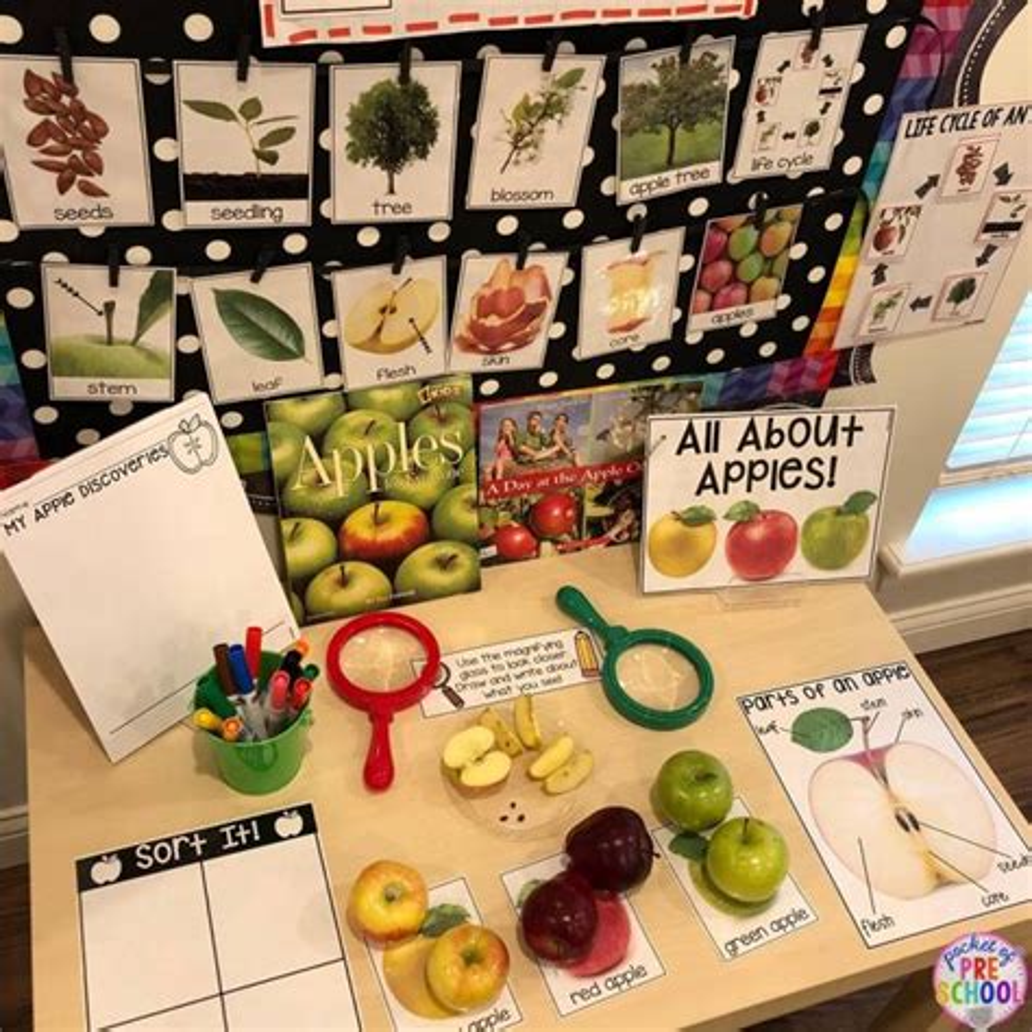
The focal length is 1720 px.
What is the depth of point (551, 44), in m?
1.460
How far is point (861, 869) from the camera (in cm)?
157.8
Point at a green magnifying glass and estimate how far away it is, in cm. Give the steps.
Pixel: (645, 669)
Opposite edges: (556, 593), (699, 715)
Size in the image = √((699 - 556)² + (715 - 593)²) = 188 px
Physical size ≈ 18.8 cm
Distance = focal length × physical size / size in the image = 1720 × 18.8 / 188 = 172.0 cm
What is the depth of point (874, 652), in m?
1.751
